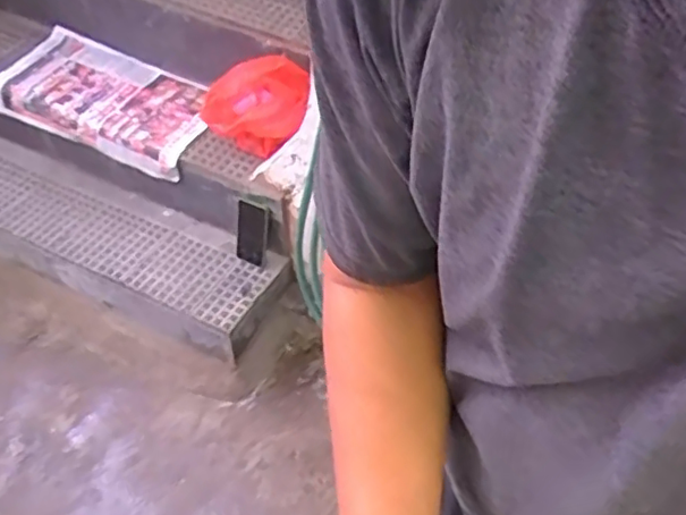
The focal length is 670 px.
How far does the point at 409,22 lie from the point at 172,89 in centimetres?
150.2

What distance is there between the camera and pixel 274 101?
57.97 inches

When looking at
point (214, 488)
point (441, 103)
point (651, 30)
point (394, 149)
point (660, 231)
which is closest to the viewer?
point (651, 30)

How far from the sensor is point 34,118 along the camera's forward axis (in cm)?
170.9

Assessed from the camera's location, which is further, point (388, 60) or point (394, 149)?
point (394, 149)

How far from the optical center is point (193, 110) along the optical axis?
1628mm

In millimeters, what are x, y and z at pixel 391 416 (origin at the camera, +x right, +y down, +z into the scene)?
(31, 102, 426)

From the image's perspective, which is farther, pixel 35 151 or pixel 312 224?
pixel 35 151

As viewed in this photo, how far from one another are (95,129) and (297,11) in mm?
555

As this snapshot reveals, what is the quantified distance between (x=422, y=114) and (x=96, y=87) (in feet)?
5.154

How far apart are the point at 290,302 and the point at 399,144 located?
4.609 ft

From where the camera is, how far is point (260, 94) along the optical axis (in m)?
1.458

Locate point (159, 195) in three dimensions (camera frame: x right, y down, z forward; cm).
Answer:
(-48.5, -16.3, 178.5)

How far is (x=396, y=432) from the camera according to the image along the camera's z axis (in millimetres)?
425

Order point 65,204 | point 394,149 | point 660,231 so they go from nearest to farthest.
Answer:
point 660,231 < point 394,149 < point 65,204

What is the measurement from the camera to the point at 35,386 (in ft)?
5.548

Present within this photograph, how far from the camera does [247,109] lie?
4.792ft

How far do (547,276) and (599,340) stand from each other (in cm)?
3.8

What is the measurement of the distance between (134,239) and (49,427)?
0.493 meters

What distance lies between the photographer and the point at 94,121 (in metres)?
1.626

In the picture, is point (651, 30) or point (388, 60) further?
point (388, 60)

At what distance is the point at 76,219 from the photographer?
1.711m

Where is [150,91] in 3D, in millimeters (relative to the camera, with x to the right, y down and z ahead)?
(-471, -406, 1661)
